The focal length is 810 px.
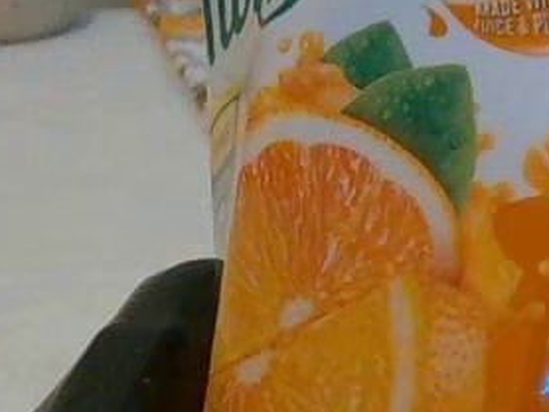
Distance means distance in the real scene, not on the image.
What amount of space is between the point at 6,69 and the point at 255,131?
849 mm

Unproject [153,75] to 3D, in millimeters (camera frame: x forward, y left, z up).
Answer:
(833, 118, 129)

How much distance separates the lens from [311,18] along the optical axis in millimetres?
74

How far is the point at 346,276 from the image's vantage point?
0.065 meters

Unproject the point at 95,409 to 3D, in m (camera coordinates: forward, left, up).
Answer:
(0.068, 0.014, -0.017)

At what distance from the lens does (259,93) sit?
76 mm

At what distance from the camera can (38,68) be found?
866 mm

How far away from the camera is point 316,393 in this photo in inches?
2.48

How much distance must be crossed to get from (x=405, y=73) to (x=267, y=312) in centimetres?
2.3

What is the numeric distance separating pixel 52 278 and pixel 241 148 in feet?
1.465

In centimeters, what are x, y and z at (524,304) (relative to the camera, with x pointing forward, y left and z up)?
(5.9, -1.9, -0.8)

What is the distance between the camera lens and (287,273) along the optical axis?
6.8cm

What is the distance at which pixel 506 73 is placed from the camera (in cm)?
6.6

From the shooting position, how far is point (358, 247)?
2.56 inches

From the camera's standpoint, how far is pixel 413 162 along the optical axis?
6.5cm

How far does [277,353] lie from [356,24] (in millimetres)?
29

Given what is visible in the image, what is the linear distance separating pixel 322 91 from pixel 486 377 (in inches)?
1.12

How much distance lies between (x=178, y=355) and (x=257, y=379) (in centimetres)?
1.2
